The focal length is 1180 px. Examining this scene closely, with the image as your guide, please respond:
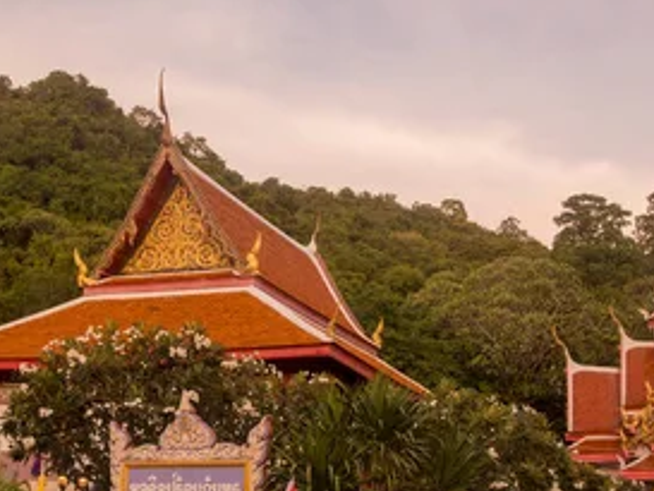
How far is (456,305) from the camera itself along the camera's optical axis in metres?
57.7

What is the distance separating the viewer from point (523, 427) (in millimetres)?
22095

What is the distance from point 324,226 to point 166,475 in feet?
182

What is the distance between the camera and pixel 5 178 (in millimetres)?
59635

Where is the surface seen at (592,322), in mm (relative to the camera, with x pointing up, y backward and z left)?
(-3763, -58016, -12875)

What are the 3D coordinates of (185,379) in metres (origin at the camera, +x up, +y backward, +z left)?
(-1.85, -16.08, 1.95)

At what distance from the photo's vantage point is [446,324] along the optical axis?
5697 centimetres

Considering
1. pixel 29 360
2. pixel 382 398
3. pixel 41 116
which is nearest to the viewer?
pixel 382 398

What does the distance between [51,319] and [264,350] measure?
6.12 m

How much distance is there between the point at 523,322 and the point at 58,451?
41.6 meters

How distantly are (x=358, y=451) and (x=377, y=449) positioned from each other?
24 centimetres

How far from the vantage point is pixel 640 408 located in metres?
44.5

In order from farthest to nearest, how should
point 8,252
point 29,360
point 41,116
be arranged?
point 41,116, point 8,252, point 29,360

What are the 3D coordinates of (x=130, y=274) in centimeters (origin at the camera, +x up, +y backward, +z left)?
(-67, -2724, 459)

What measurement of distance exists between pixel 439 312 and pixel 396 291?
557cm

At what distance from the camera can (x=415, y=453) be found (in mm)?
14291

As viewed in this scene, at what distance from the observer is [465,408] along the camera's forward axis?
69.3 ft

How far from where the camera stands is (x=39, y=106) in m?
75.8

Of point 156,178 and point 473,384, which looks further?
point 473,384

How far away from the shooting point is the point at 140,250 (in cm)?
2747

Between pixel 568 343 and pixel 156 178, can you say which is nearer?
pixel 156 178

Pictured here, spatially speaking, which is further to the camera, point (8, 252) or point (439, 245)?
point (439, 245)

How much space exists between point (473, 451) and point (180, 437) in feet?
12.2
